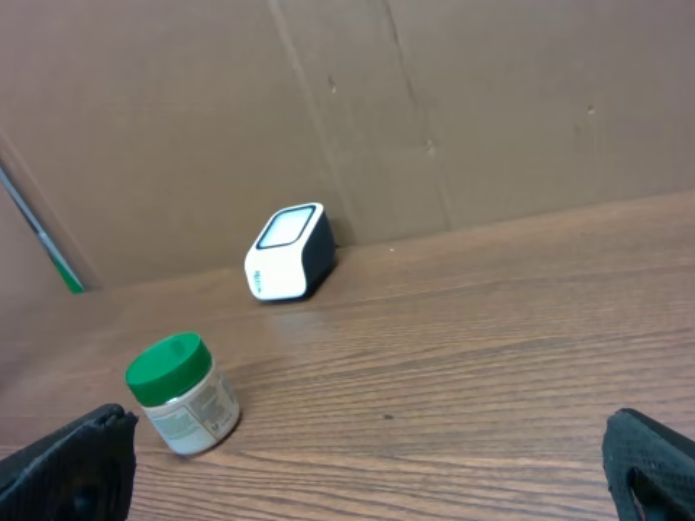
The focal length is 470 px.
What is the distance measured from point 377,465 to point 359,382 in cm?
9.6

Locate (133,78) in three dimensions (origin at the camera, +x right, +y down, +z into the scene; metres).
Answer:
(-0.324, -0.277, 0.734)

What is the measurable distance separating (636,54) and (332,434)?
482 mm

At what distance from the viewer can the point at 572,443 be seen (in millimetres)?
282

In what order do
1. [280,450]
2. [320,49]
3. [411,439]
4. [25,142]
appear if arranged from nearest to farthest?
[411,439] < [280,450] < [320,49] < [25,142]

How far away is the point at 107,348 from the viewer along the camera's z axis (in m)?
0.691

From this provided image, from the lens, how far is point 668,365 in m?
0.305

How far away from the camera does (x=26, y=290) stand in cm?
105.4

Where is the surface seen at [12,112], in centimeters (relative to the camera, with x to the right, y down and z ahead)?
(-59.9, -26.6, 87.9)

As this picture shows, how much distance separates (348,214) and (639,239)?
384 millimetres

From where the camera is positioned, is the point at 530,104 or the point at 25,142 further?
the point at 25,142

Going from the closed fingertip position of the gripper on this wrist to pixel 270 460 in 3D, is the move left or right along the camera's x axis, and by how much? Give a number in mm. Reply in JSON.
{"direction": "left", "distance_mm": 66}

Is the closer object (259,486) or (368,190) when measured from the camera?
(259,486)

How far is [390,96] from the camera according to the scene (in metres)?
0.588

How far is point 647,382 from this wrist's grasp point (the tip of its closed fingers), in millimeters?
286

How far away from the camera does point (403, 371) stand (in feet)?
1.335

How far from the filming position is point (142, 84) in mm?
731

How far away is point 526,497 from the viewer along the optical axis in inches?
10.39

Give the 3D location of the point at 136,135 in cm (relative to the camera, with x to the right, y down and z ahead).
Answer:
(-34.2, -20.4, 78.8)

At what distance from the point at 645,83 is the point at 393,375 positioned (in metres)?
0.406

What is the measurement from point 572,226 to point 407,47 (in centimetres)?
28.7

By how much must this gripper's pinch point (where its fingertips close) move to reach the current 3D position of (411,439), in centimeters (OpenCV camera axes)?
(4.0, 9.4, 24.0)

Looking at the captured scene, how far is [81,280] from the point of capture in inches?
41.53

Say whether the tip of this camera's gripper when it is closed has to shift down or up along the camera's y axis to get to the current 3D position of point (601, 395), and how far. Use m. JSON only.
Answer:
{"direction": "down", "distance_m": 0.057}

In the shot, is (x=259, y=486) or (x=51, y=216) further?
(x=51, y=216)

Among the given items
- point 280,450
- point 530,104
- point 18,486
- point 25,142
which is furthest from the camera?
point 25,142

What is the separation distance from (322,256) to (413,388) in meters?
0.287
